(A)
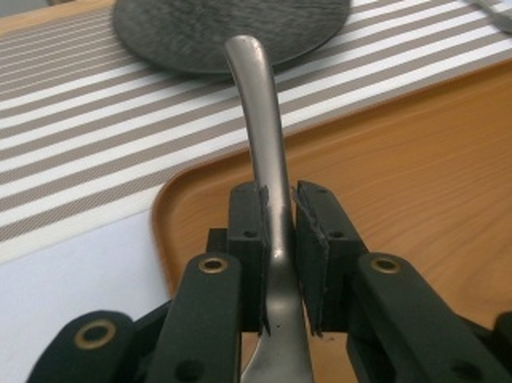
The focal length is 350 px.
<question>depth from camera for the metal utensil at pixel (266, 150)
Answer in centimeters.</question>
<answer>10.3 cm</answer>
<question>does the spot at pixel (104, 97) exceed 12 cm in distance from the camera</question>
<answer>yes</answer>
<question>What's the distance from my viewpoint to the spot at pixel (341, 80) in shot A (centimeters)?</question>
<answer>26.7 cm</answer>
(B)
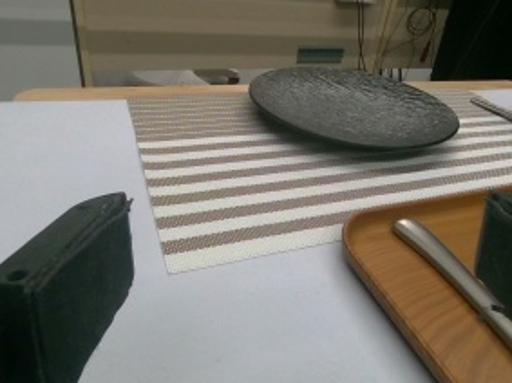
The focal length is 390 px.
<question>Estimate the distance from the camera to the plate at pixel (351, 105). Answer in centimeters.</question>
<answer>41.7 cm</answer>
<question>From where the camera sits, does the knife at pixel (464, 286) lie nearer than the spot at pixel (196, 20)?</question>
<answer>yes</answer>
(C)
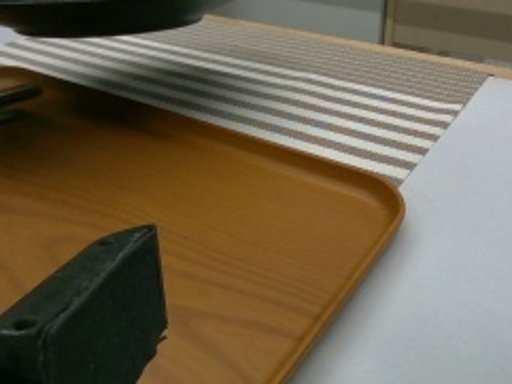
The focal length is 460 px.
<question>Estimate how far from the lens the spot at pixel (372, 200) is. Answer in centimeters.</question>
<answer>24.1 cm</answer>
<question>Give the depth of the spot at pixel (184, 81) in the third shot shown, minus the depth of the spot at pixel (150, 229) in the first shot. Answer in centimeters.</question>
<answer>20.9 cm</answer>
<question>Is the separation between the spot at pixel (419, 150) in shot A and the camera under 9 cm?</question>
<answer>no</answer>
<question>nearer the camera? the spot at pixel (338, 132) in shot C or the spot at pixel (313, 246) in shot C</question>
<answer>the spot at pixel (313, 246) in shot C</answer>
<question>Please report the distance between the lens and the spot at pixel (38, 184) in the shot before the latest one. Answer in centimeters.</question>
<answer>25.9 cm</answer>
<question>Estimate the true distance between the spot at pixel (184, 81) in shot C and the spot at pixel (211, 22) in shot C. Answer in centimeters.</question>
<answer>20.9 cm</answer>
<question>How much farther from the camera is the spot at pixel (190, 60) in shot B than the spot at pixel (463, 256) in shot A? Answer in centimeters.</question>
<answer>125.3 cm</answer>
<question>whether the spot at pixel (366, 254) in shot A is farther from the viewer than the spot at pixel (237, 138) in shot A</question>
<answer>no</answer>
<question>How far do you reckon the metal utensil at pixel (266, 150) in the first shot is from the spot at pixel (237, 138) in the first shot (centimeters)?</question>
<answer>13.6 cm</answer>
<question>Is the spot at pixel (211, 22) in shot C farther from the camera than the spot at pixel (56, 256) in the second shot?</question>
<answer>yes</answer>
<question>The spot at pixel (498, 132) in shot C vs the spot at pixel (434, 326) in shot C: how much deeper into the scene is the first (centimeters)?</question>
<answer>13.1 cm</answer>
